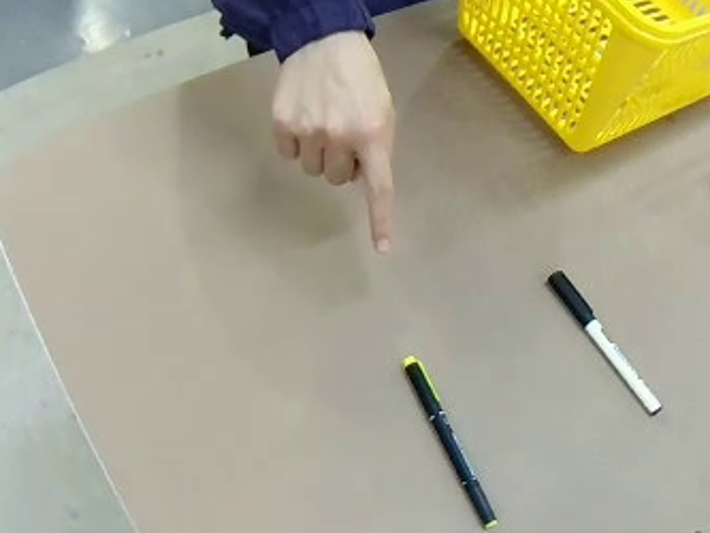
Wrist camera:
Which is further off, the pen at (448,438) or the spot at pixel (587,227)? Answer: the spot at pixel (587,227)
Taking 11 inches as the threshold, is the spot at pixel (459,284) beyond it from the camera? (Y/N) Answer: Y
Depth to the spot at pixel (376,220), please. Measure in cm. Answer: ~51.7 centimetres
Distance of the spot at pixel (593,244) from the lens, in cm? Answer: ~63.1 centimetres
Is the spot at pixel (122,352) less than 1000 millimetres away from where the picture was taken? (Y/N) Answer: Y
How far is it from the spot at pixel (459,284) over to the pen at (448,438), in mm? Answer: ~130 millimetres
